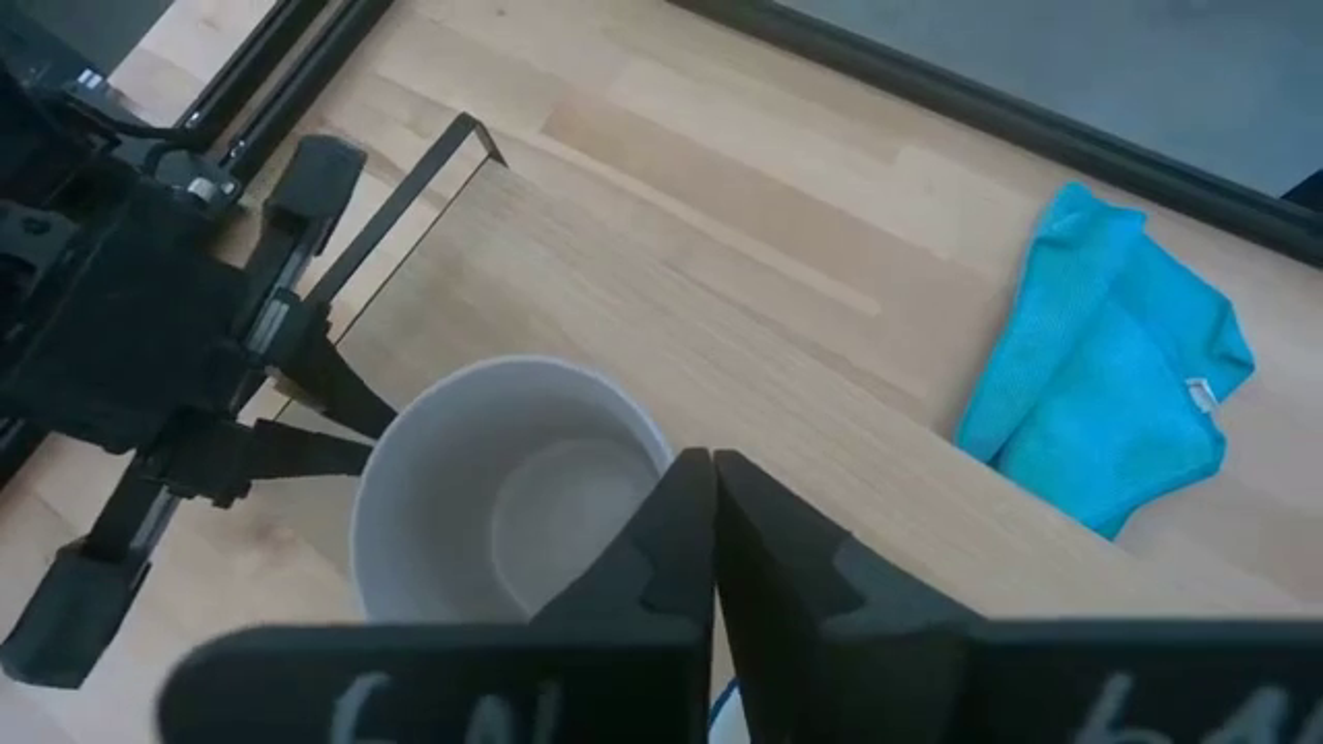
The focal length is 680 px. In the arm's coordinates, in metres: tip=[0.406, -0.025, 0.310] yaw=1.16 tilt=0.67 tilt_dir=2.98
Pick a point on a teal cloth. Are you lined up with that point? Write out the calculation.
Teal cloth: pixel (1115, 393)
Spot straight below the gripper: (782, 550)
Offset right in the image ≈ 0.191 m
Offset up in the image ≈ 0.083 m
Image right, in the arm's axes = (cos(yaw), sin(yaw)) = (cos(1.16), sin(1.16)) = (0.399, 0.917)
Image up, in the arm's axes = (-sin(yaw), cos(yaw)) = (-0.917, 0.399)
Move = offset right · image right + offset up · image up = 0.191 · (0.399, 0.917) + 0.083 · (-0.917, 0.399) = (0.000, 0.208) m
New position = tip + move = (0.406, -0.025) + (0.000, 0.208) = (0.406, 0.183) m
Distance to move = √(0.000² + 0.208²) = 0.208 m
Lined up (within 0.02 m)? 0.208 ≥ 0.02, so no
